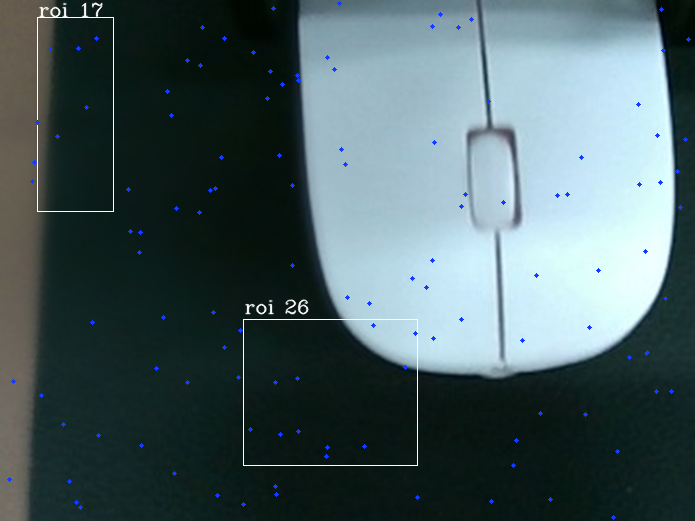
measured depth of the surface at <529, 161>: 14 cm
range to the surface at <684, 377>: 14 cm
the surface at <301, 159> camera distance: 16 cm
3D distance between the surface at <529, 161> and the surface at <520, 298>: 2 cm
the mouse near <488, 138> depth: 14 cm
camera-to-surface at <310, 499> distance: 14 cm
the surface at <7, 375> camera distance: 15 cm
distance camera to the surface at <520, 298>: 14 cm
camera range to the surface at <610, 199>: 13 cm
